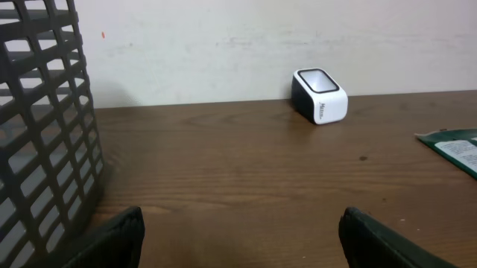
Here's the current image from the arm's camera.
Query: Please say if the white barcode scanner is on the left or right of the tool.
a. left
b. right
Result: b
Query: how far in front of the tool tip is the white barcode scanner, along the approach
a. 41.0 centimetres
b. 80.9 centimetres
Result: a
